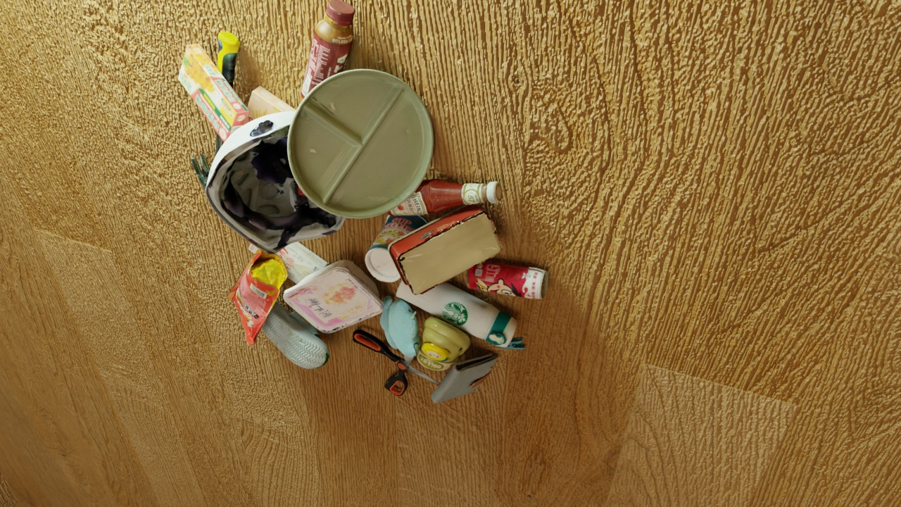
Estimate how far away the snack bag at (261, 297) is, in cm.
133.4
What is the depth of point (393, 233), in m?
1.077
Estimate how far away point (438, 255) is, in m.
1.008
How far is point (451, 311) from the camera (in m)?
1.143
